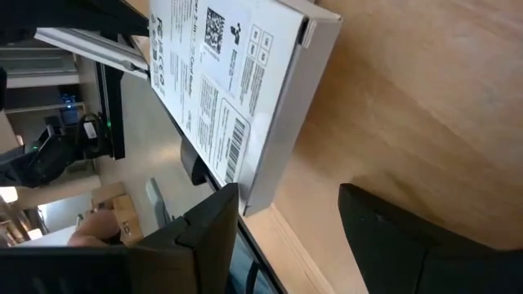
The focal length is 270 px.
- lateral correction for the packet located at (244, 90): Left.
